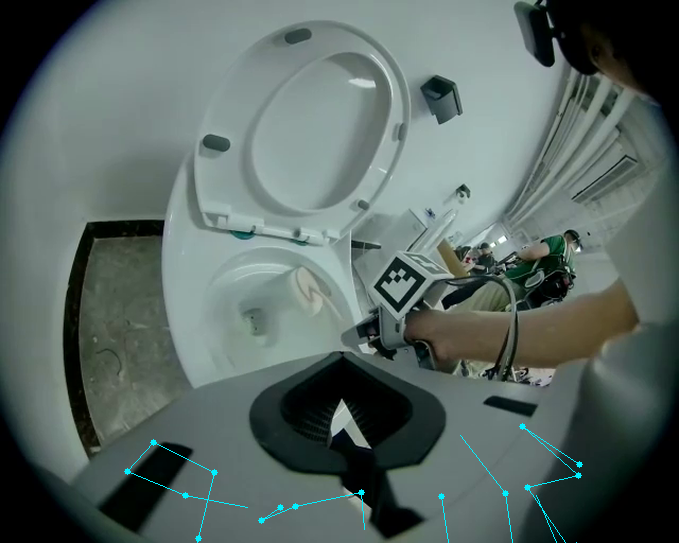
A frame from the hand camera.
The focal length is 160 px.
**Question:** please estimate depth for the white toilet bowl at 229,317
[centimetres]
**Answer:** About 30.3 cm.

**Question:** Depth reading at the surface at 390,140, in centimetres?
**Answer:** About 27.2 cm.

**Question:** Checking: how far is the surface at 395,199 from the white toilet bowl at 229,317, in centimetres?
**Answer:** About 114.2 cm.

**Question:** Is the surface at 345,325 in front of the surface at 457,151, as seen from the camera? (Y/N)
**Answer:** Y.

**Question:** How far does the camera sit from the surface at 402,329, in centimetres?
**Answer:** About 18.3 cm.

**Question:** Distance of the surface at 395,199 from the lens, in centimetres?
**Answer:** About 103.7 cm.

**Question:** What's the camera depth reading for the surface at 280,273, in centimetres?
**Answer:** About 39.3 cm.

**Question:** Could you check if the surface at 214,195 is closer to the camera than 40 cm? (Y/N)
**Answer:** Y.

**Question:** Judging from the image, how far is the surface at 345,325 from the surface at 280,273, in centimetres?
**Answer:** About 21.1 cm.

